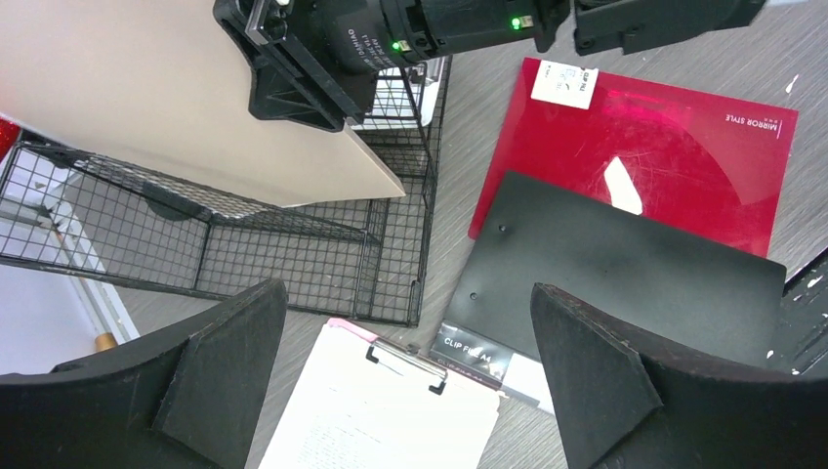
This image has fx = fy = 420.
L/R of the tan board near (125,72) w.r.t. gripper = left
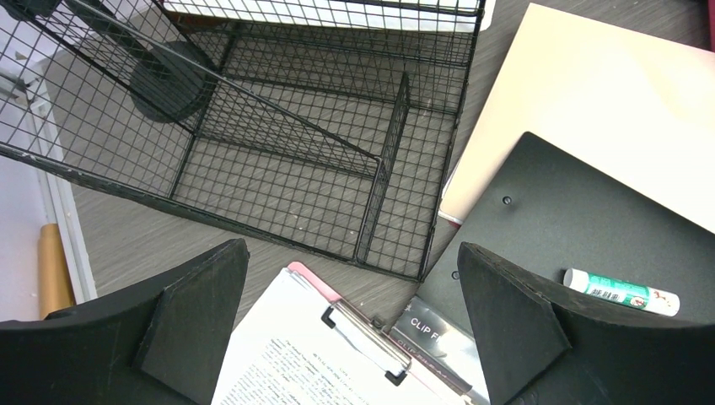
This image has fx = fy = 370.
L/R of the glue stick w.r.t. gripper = right
